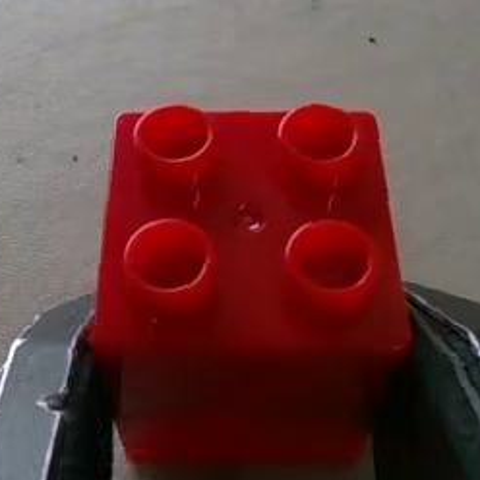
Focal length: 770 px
(1) 1.8 cm of clearance, enough for the red cube seen at <246, 279>? (Y/N)
Solution: N
(2) Depth of the red cube seen at <246, 279> from the viewer?
Solution: 7.8 cm
